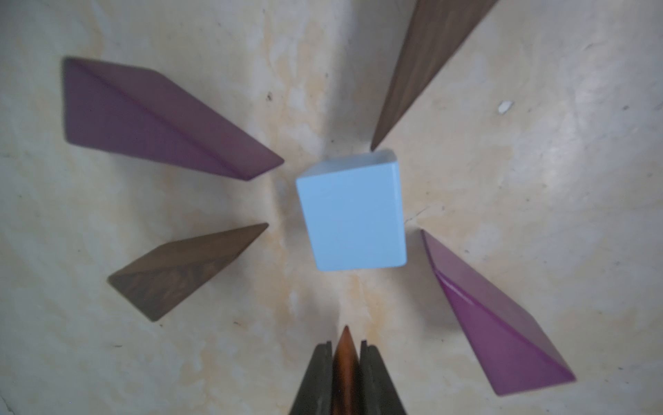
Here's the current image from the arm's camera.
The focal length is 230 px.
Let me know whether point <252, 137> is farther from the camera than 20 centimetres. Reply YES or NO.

NO.

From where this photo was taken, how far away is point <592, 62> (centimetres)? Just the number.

6.8

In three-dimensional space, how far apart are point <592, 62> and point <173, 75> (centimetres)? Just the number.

13.8

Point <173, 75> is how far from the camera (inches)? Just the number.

3.4

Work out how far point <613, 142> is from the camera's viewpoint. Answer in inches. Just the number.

2.9

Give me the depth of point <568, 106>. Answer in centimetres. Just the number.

7.3

